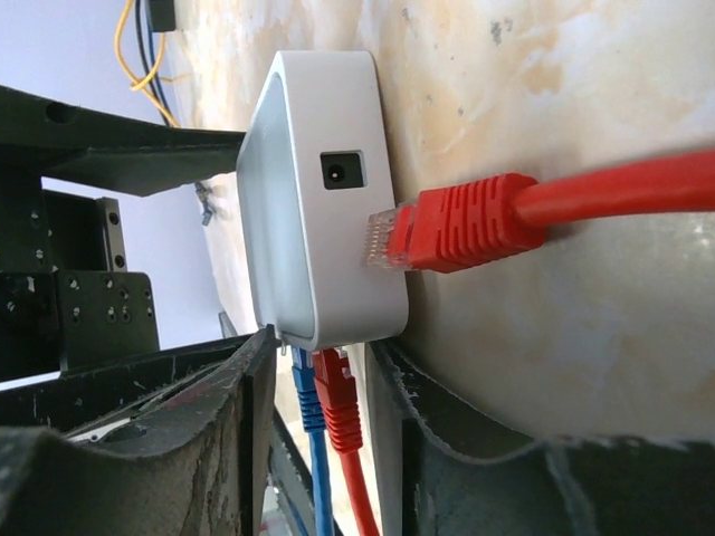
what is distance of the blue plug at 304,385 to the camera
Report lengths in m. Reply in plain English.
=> Roughly 0.159 m from the viewpoint.
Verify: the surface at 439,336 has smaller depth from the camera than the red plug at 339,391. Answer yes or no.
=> yes
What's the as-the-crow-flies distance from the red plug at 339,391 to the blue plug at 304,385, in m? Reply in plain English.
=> Looks like 0.023 m.
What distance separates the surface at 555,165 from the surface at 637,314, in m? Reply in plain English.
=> About 0.023 m, straight-line.
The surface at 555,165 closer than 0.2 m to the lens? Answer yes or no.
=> yes
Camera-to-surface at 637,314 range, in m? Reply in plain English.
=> The depth is 0.063 m.
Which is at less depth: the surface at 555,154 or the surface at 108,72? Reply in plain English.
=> That's the surface at 555,154.
